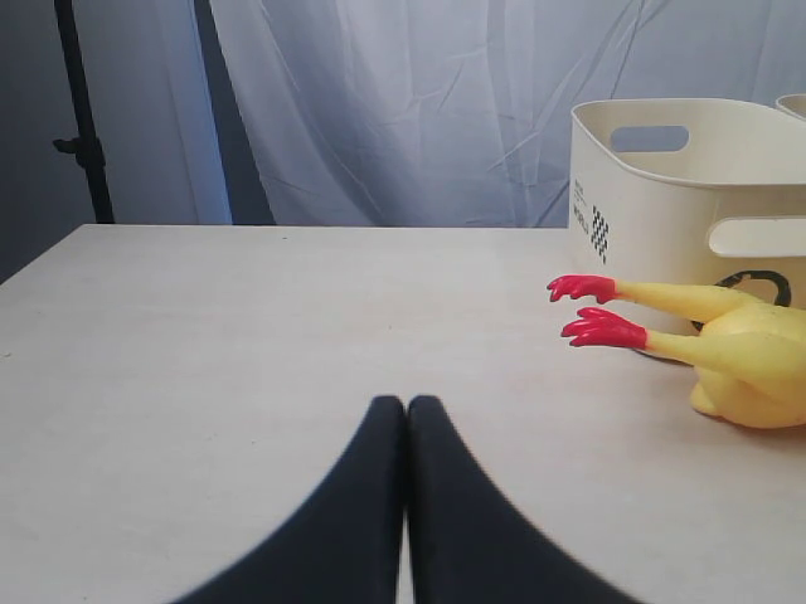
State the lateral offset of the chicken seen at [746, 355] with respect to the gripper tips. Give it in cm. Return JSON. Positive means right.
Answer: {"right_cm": 19.2}
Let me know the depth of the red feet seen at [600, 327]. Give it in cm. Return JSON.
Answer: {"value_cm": 35.3}
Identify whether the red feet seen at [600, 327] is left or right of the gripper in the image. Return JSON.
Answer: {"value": "right"}
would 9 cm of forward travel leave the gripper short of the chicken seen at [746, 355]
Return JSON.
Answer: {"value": true}
